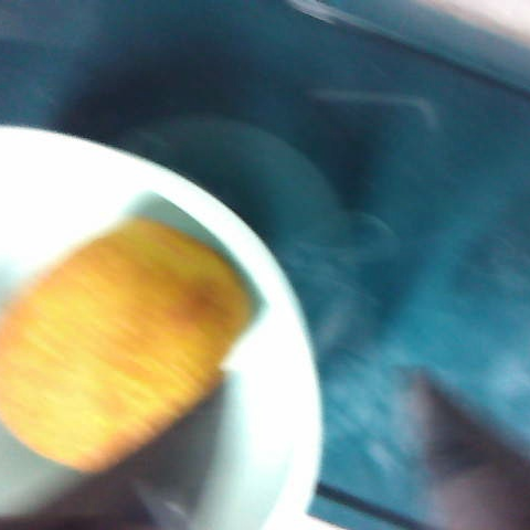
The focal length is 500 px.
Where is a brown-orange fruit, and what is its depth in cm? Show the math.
Position in the image: (104, 352)
Opposite edges: (7, 428), (221, 257)
Span in the image = sqrt((221 - 7)^2 + (428 - 257)^2) = 274 px
Physical span: about 6.4 cm
Depth = focal length * physical span / span in the image = 500 * 6.4 / 274 = 11.7 cm
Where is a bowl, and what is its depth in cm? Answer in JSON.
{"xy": [241, 486], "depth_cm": 12.8}
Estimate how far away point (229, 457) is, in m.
0.10
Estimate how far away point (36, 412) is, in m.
0.11
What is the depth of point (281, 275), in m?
0.16
